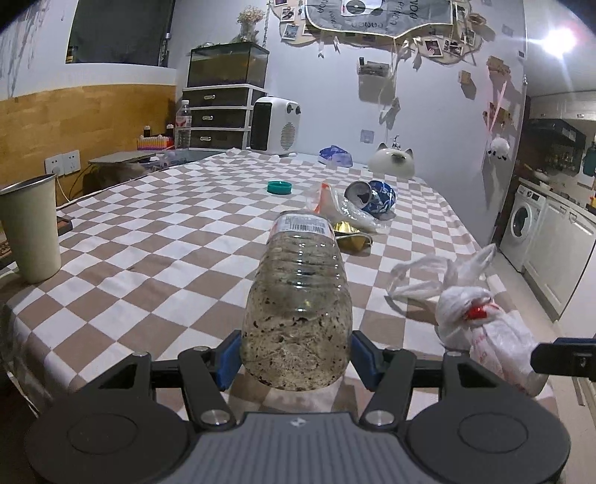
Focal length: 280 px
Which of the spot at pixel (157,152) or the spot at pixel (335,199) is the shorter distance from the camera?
the spot at pixel (335,199)
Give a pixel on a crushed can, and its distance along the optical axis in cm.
(372,194), 45 centimeters
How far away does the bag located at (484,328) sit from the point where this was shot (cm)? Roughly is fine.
approximately 18 centimeters
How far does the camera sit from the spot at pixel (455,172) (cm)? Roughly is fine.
approximately 100 centimeters
